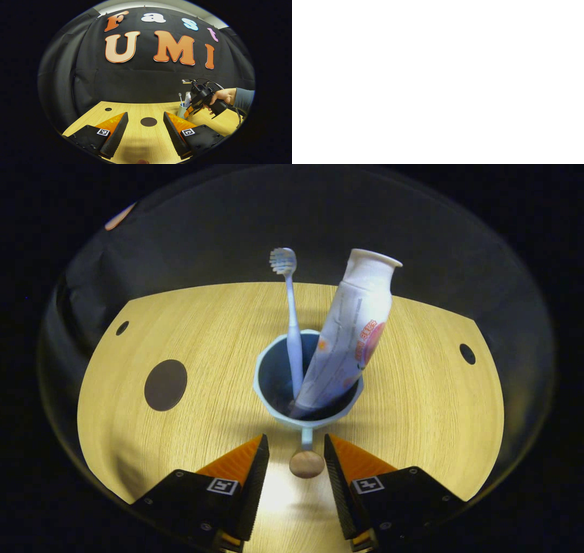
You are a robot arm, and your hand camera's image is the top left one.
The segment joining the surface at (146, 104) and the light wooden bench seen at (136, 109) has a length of 11.7 cm.
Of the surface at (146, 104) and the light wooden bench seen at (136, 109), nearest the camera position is the light wooden bench seen at (136, 109).
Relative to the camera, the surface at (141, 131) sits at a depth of 30.2 cm.
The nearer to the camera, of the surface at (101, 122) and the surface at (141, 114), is the surface at (101, 122).
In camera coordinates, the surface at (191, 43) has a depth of 48.5 cm.
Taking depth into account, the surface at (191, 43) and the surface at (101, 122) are 99.7 cm apart.
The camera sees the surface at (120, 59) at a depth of 52.6 cm.
